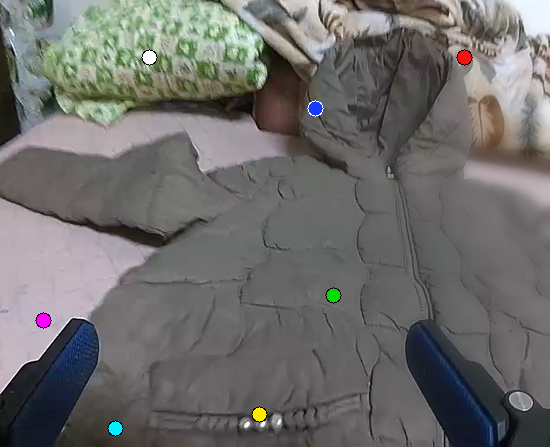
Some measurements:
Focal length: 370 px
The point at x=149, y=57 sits 24.8 in from the camera.
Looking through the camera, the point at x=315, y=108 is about 21.7 in away.
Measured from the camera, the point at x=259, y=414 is 7.9 in away.
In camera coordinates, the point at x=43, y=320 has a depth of 10.8 in.
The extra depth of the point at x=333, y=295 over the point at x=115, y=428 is 4.2 in.
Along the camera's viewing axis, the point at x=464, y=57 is 25.9 in out.
